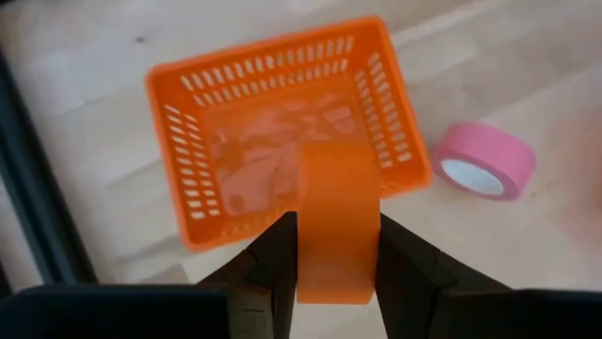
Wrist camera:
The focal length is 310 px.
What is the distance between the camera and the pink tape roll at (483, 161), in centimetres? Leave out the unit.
18.8
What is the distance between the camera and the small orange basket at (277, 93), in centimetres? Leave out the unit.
23.8
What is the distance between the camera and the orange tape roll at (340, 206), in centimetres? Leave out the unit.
8.8
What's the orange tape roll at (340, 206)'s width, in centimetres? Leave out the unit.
2.4
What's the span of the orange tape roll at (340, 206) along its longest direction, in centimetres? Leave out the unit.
5.1
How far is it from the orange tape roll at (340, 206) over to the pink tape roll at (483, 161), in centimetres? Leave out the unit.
14.3
